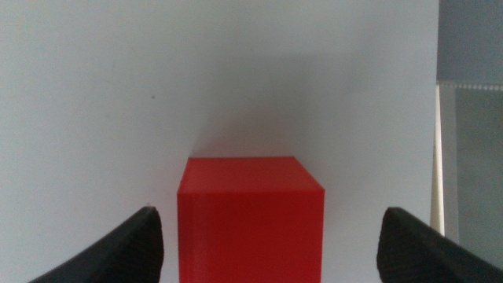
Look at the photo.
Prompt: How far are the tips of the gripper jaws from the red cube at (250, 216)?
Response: 0.009 m

